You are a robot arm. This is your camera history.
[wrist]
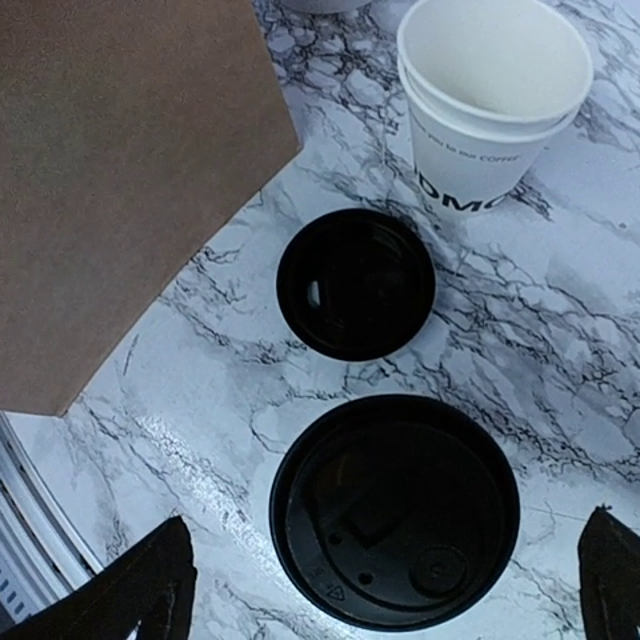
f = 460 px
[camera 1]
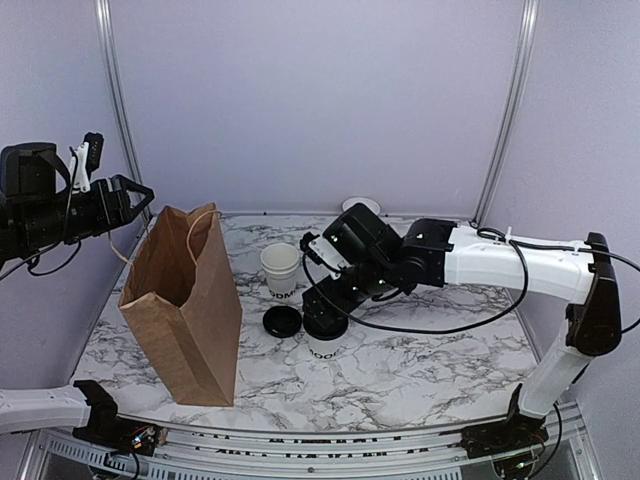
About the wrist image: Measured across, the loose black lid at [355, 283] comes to 4 inches.
